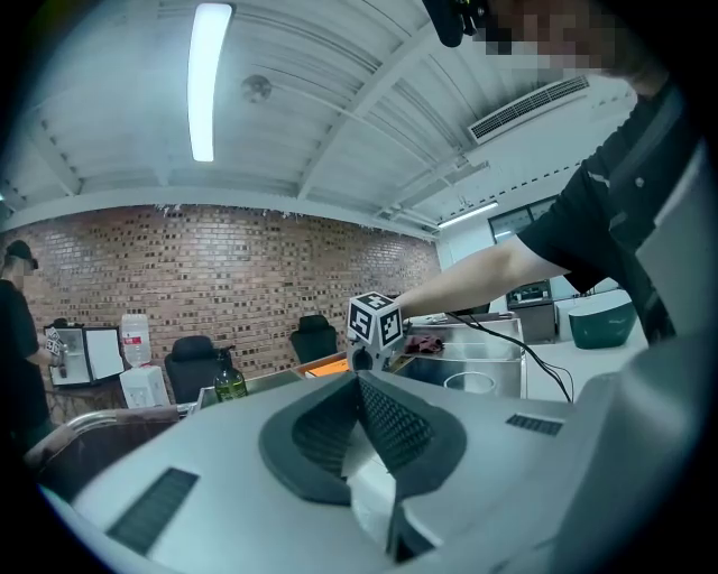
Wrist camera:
extra depth of the surface at 339,262 over the surface at 323,128	4.5ft
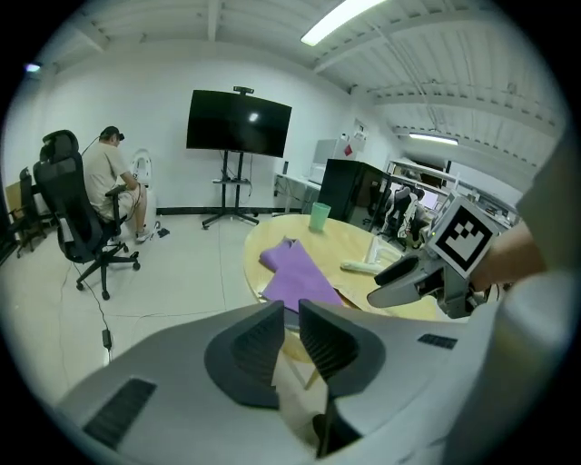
extra depth of the surface at 321,150 over the surface at 231,273	5.1ft
